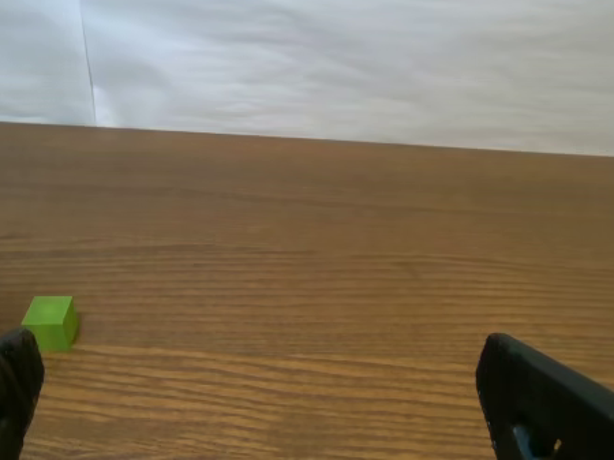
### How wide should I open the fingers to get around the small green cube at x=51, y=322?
3.6 cm

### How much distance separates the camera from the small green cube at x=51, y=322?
28.8 cm

